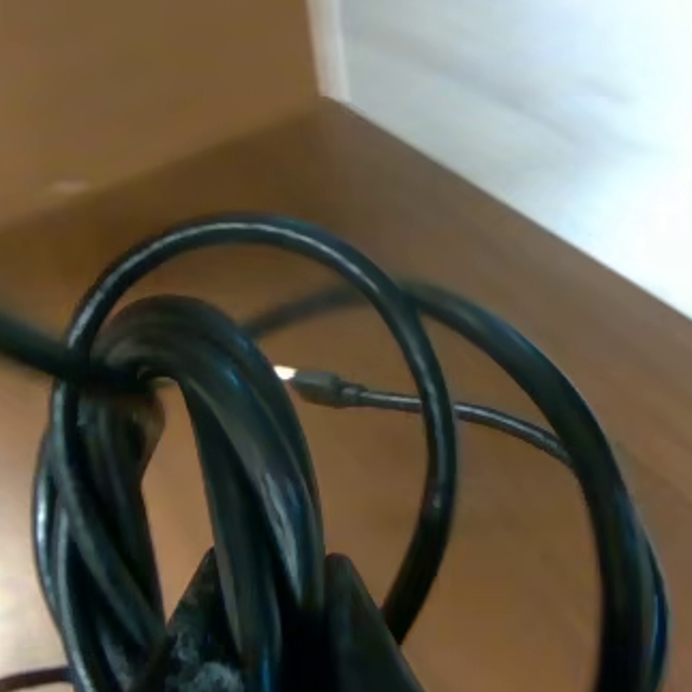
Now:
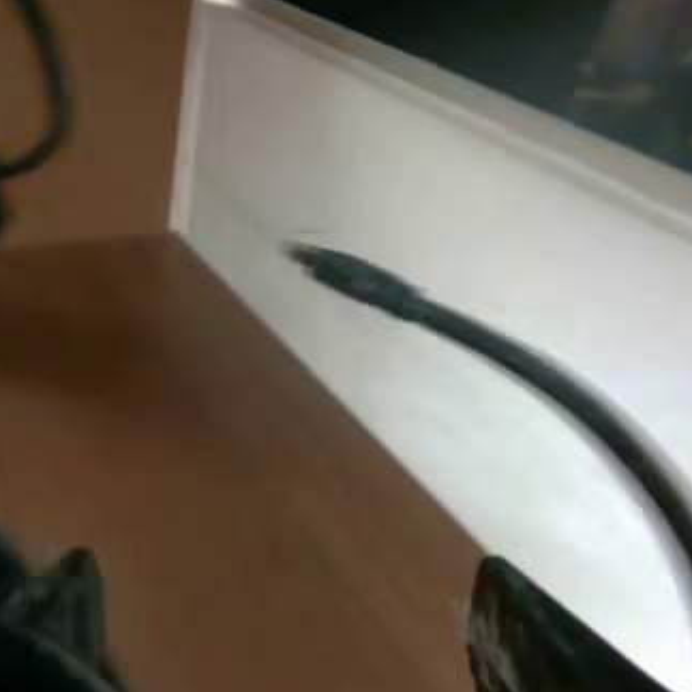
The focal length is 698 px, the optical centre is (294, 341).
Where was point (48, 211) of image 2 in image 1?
[193, 111]
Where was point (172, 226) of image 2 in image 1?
[325, 92]
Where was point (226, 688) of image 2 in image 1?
[481, 568]
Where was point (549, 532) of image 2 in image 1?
out of view
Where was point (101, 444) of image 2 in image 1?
[297, 335]
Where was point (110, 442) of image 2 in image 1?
[305, 331]
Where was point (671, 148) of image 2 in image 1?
out of view
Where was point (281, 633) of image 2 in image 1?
[532, 501]
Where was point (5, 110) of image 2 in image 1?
[122, 14]
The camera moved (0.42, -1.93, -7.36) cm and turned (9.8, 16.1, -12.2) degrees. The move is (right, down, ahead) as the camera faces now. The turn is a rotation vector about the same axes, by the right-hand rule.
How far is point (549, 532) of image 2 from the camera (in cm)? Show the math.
Same point in image 1: out of view, so can't triangulate
Depth by eye ≈ 63.1 cm
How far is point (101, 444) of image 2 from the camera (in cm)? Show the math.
Same point in image 1: (297, 335)
Lens distortion: small
With the camera's turn undone = (297, 335) rotated by (-9.8, -16.1, 12.2) degrees = (84, 436)
Disparity in x = 84 − 101 = -17 px
Pixels from centre = 84 − 294 = -210 px
Depth = (focal length × move right − pixels from centre × move ahead) ÷ disparity = (698 × 0.42 − (-210) × (-7.36)) ÷ (-17) = (293.16 − 1545.6) ÷ (-17) = -1252.44 ÷ (-17) = 73.7 cm
